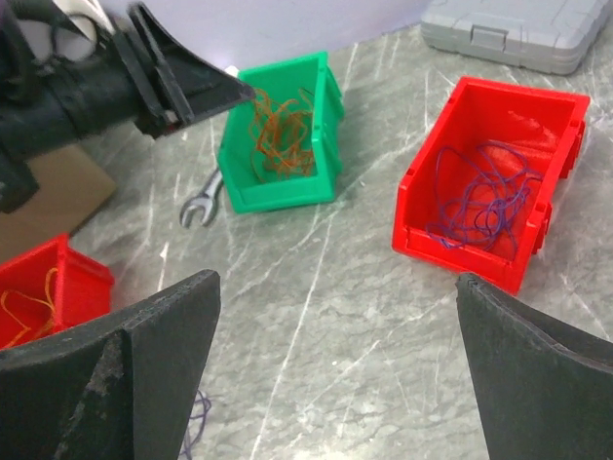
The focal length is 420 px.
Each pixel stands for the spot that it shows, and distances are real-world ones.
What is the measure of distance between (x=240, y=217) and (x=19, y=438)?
466mm

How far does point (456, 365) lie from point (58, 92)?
1.256 ft

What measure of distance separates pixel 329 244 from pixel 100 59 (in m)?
0.264

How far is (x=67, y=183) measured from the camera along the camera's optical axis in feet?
1.902

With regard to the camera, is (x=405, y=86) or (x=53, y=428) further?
(x=405, y=86)

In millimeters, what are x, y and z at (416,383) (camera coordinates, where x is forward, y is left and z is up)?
(358, -96, -133)

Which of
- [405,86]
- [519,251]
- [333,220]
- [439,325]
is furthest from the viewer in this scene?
[405,86]

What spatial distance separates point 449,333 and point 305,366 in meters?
0.139

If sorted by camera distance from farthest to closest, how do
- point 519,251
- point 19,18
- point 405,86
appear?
point 19,18, point 405,86, point 519,251

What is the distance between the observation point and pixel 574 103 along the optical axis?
345 mm

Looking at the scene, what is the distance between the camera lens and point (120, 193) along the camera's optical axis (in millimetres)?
639

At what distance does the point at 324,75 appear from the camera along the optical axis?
0.481 metres

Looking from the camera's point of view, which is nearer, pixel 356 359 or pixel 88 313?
pixel 356 359

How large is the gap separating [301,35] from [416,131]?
0.249 metres

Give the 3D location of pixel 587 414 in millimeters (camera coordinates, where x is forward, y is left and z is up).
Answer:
(62, -44, -29)

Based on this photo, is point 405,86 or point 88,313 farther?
point 405,86

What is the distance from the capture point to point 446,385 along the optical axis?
13.69 inches

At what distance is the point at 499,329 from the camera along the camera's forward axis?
3.95 inches

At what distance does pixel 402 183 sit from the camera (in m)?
0.369

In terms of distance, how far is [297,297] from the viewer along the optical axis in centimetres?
44.4

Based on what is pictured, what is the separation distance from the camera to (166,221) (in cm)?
57.3

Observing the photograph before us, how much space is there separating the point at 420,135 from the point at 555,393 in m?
0.448

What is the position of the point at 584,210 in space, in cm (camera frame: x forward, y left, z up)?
(37.2, -26.2, 1.9)
